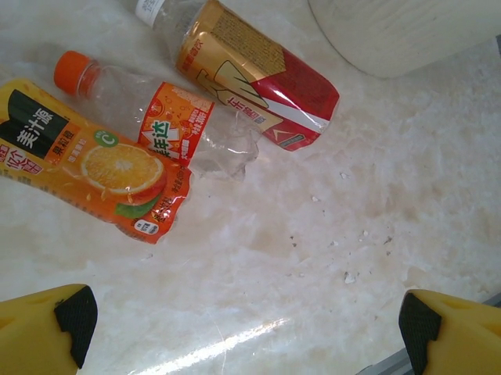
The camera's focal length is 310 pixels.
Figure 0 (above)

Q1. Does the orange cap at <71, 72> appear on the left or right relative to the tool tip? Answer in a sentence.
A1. Aligning the TCP with the orange cap at <71, 72> requires a shift to the left.

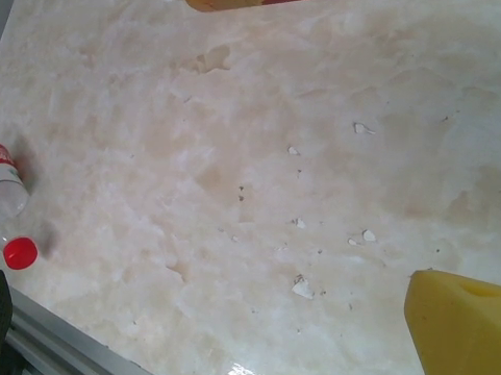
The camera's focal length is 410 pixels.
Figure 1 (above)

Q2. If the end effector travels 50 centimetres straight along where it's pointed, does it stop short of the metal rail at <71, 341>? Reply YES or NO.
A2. NO

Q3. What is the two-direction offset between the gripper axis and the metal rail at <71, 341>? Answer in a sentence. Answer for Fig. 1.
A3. For the TCP to aim directly at the metal rail at <71, 341>, the required in-plane correction is 13.1 centimetres left and 28.2 centimetres down.

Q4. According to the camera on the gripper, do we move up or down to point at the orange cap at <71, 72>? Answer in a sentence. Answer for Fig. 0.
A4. For pointing at the orange cap at <71, 72>, the required shift in the wrist image is up.

